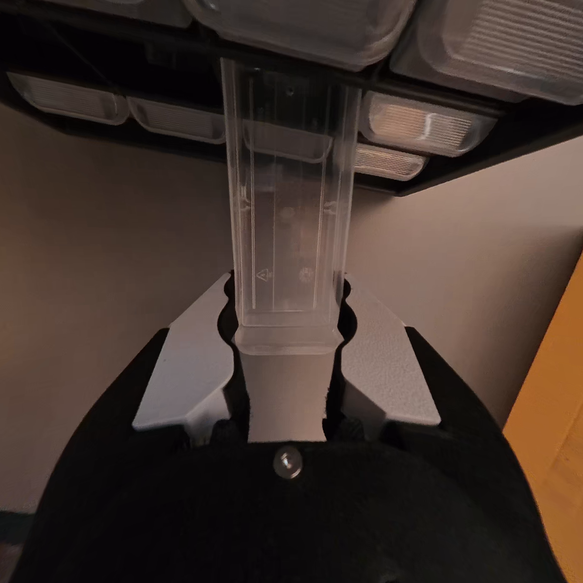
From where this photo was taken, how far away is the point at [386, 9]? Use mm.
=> 56mm
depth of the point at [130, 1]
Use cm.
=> 7.3cm
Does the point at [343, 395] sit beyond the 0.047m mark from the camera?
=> Yes
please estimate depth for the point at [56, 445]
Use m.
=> 0.235m
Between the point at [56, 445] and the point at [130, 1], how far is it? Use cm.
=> 33.6cm
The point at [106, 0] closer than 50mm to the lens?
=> No
